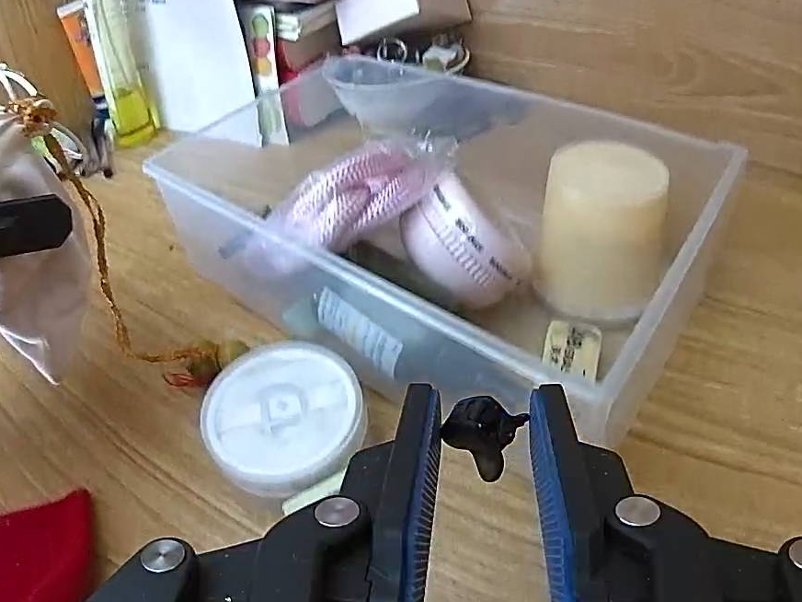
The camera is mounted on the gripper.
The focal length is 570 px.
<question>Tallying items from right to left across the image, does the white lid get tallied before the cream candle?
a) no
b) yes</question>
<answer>a) no</answer>
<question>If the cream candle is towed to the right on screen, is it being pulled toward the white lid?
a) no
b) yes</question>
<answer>a) no</answer>
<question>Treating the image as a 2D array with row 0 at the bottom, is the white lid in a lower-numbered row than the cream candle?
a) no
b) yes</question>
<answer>b) yes</answer>
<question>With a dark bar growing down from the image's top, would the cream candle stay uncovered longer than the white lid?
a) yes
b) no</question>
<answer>b) no</answer>
